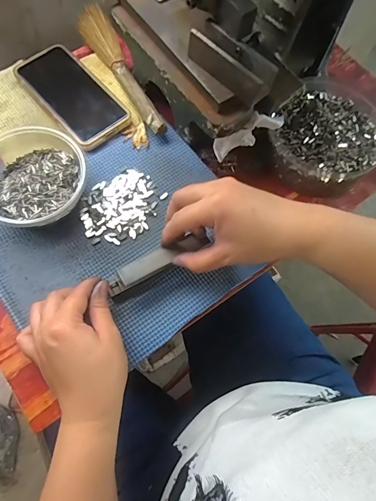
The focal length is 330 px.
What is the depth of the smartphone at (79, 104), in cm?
41.0
